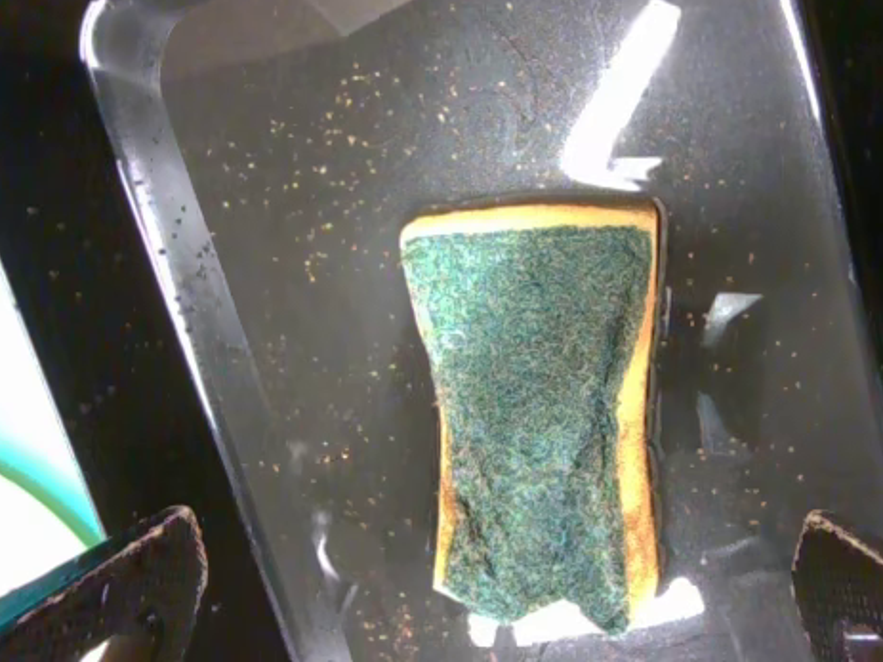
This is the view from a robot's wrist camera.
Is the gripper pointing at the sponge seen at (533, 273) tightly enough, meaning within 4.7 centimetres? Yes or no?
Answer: yes
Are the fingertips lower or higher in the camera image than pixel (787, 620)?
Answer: higher
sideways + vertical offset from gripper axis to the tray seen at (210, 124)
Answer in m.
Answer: left 0.075 metres / up 0.050 metres
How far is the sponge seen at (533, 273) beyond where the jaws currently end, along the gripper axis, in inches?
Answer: around 1.7 inches
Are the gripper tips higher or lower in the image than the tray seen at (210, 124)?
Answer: lower
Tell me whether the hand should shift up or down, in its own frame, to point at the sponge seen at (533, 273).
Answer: up
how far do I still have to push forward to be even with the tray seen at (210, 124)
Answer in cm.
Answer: around 9.4 centimetres
